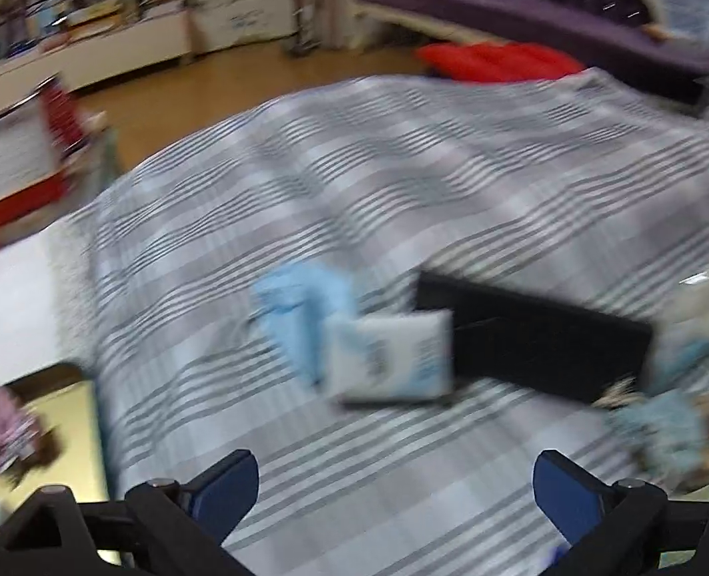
From the camera's viewpoint, the closer of the spot at pixel [287, 254] and the spot at pixel [593, 548] is the spot at pixel [593, 548].
From the camera's viewpoint, the closer of the spot at pixel [301, 344] and the spot at pixel [670, 94] is the spot at pixel [301, 344].
From the camera's viewpoint, the closer of the spot at pixel [231, 346] and the spot at pixel [550, 37] is the spot at pixel [231, 346].
The distance separating the spot at pixel [301, 344] and the spot at pixel [287, 254] is roughly 0.120 meters.
The distance between the lens and the spot at pixel [576, 261] is 0.373 meters.
The direct distance between the spot at pixel [231, 346] and the spot at pixel [670, 94] works out to 1.220 meters.
The distance separating the spot at pixel [593, 548] and the spot at pixel [550, 37] is roughly 1.468 meters.
